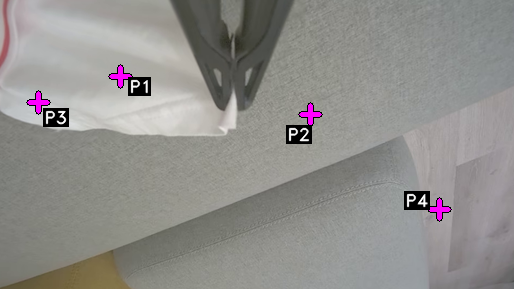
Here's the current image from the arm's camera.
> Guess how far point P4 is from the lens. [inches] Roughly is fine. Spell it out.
forty-six inches
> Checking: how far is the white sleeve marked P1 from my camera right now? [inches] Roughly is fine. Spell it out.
five inches
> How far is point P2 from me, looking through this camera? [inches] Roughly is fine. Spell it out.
eight inches
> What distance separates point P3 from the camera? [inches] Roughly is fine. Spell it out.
six inches
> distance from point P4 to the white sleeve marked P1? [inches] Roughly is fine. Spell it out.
fifty-four inches
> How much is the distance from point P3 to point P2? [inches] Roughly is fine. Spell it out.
seven inches
